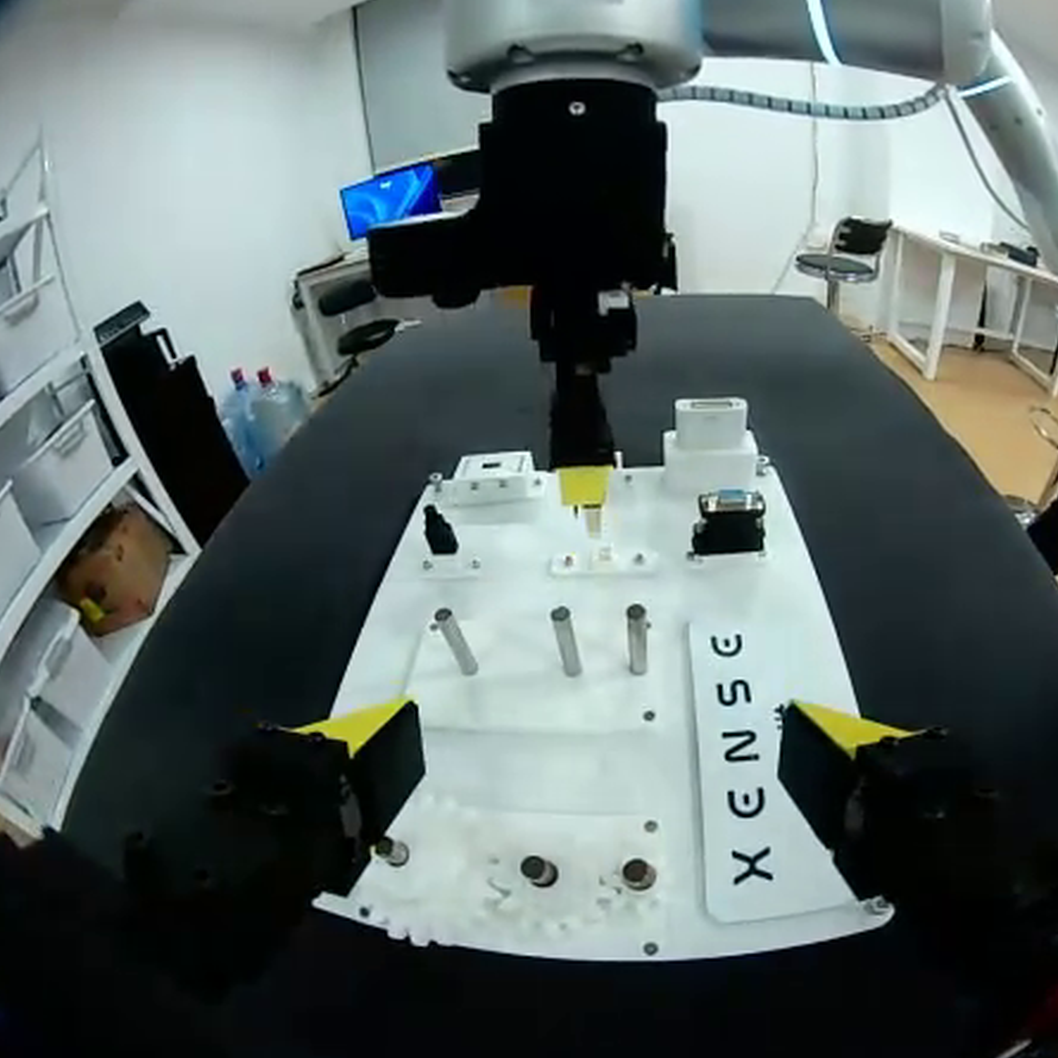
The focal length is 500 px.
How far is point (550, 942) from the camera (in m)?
0.130
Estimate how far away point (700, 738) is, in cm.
19.4
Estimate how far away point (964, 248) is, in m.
1.618
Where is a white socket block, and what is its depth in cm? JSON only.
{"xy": [709, 424], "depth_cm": 30.0}
